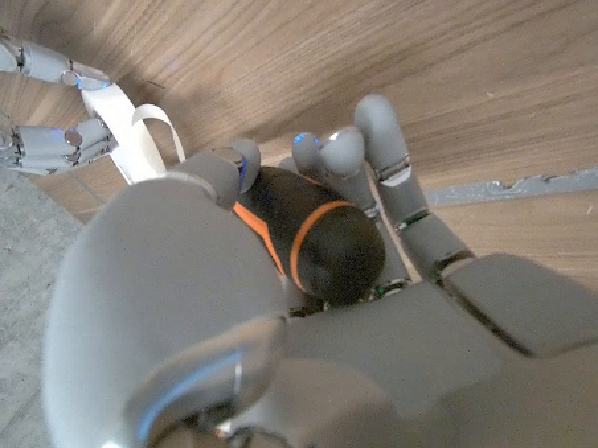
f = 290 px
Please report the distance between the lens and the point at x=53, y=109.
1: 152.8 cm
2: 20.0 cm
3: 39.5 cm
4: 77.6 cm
3: 39.5 cm
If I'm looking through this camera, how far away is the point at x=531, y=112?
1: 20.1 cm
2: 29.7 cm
1: 20.1 cm
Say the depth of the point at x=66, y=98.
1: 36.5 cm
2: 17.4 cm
1: 36.5 cm
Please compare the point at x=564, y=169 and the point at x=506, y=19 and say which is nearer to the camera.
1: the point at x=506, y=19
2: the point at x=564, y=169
1: the point at x=506, y=19
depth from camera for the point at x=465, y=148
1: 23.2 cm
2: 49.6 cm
1: 23.2 cm
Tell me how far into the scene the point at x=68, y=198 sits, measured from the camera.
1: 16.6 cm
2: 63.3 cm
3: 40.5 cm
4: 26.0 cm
2: 63.3 cm
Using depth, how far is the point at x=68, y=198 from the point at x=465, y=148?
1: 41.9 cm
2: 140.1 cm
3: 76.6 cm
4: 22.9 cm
3: 76.6 cm
